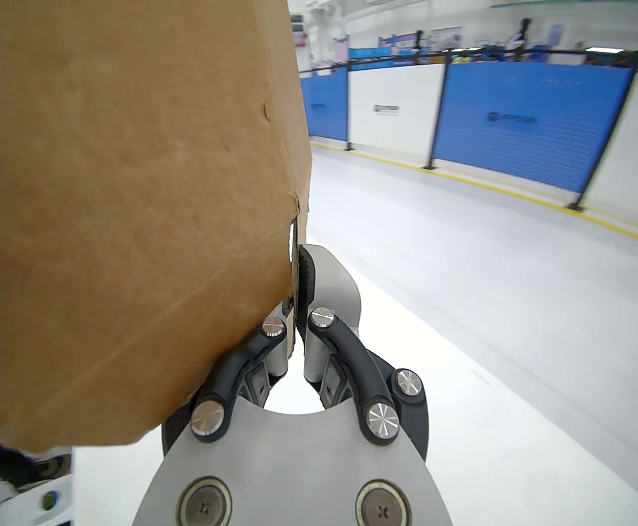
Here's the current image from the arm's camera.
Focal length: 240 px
**What's nearer the camera in this picture, the point at (526, 141) or the point at (459, 102)? Format: JSON**
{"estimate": "point at (526, 141)"}

**What's the length of the vector from the point at (362, 12) to the point at (341, 378), in m? A rough figure will do. Format: JSON**
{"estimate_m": 5.9}

**Along the viewing direction, how far away is the point at (404, 137), in m? A rough figure will do. Format: JSON**
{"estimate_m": 2.6}

**What depth does the camera see the point at (480, 90) at, in m? A rough figure will do. Format: JSON**
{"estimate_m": 1.9}

**Give me the range from the camera to the point at (314, 28). I need it in m. A rough figure will do. Format: JSON**
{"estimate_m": 3.9}

